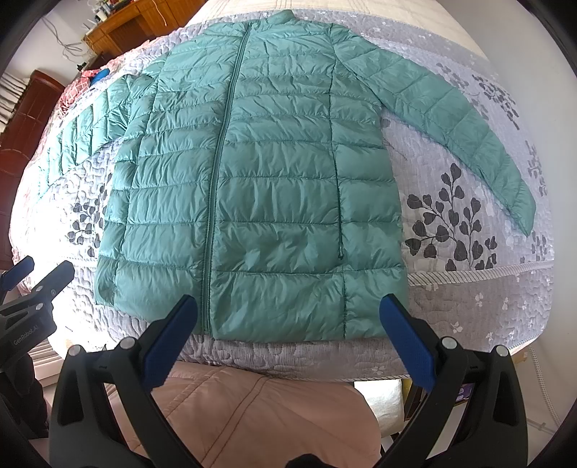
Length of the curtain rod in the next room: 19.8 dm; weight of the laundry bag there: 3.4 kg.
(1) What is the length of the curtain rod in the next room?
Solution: 19.8 dm
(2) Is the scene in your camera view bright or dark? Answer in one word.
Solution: Bright
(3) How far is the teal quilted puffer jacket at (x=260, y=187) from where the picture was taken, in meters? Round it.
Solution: 0.24
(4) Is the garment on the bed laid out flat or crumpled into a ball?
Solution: Laid out flat
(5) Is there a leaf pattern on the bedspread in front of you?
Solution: Yes, the bedspread has dark leaves on it.
